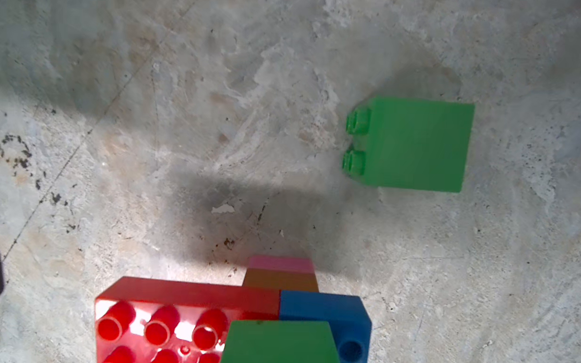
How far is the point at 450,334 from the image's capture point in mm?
168

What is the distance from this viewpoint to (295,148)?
15.7 centimetres

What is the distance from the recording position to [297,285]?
5.01 inches

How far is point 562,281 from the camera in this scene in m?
0.168

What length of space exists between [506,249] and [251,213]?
5.13 inches

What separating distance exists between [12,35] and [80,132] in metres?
0.050

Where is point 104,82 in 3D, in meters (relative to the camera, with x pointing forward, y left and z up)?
(0.152, 0.089, 0.044)

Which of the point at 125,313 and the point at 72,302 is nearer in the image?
the point at 125,313

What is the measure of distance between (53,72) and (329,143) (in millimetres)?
137

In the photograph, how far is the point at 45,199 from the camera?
155mm

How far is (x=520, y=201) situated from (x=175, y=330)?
169 mm

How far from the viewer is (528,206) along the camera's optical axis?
6.45 inches

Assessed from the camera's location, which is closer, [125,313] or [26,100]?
[125,313]

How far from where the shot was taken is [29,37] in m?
0.149

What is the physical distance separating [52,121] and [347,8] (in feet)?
0.491

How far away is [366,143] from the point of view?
0.129 metres

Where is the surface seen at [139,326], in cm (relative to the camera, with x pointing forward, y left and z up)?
(10.2, 5.2, -4.7)

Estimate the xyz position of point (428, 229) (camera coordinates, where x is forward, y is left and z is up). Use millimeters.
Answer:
(163, -69, -23)

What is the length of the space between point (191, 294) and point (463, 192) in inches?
5.34

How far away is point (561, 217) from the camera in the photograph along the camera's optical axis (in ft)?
0.541
